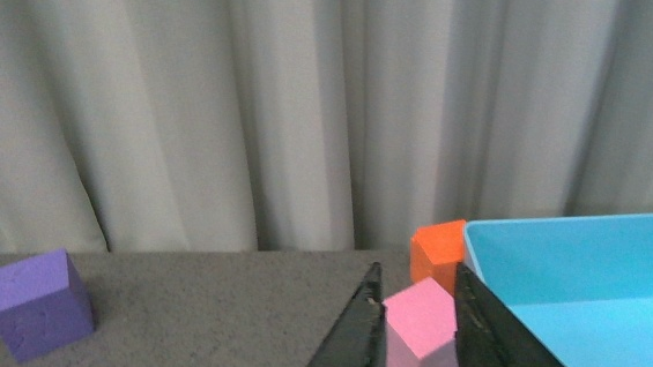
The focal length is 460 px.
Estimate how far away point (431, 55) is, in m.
0.439
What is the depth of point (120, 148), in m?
0.467
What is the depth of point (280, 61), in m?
0.430
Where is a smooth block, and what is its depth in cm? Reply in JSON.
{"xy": [44, 301], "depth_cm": 38.1}
